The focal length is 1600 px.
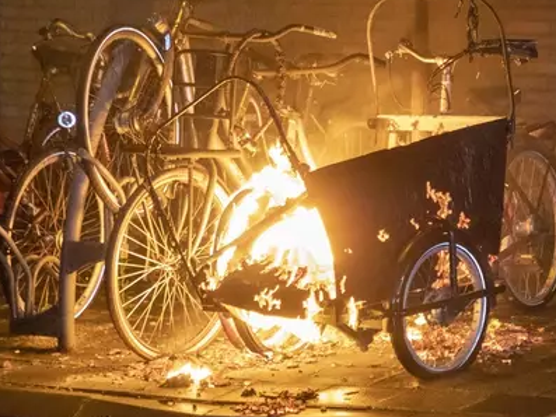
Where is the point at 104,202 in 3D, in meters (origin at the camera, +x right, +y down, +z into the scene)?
(-0.94, -0.03, 8.73)

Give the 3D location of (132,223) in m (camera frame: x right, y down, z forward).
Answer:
(-0.78, 0.08, 8.61)

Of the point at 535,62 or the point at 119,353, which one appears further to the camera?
the point at 535,62

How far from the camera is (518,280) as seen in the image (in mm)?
9744

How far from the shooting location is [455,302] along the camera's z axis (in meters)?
8.08

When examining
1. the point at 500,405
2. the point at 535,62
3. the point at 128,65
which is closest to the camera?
the point at 500,405

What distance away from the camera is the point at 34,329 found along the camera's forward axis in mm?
9043

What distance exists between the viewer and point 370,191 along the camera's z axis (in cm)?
778

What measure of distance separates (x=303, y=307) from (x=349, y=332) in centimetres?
26

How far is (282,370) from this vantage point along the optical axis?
839 centimetres

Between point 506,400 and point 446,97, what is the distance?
2574 millimetres

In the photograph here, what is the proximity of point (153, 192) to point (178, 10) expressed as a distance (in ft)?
4.11

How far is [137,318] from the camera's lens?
909cm

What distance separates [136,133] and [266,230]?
3.49 feet

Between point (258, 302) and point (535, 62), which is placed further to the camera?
point (535, 62)

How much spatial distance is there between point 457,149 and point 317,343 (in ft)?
4.98

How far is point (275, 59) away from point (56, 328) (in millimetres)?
2009

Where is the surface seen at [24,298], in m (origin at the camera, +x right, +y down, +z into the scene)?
(-1.47, 0.53, 9.36)

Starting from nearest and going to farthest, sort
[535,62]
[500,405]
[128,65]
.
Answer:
[500,405]
[128,65]
[535,62]

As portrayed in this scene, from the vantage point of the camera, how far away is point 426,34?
12466 millimetres

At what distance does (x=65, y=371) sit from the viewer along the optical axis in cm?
851

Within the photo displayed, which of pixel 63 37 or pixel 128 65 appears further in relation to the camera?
pixel 63 37

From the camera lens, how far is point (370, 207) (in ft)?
25.5
